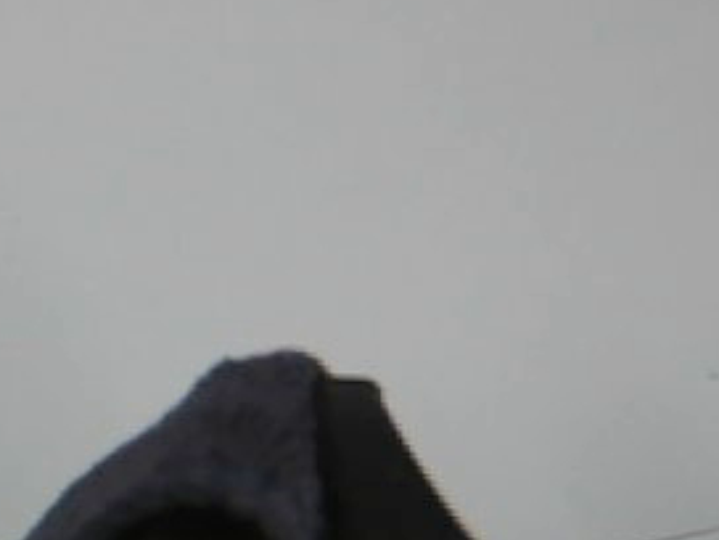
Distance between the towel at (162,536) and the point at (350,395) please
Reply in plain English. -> Approximately 0.028 m.
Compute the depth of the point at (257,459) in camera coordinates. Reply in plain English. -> The point at (257,459) sits about 0.101 m away.
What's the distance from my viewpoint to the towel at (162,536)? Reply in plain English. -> Around 0.091 m.
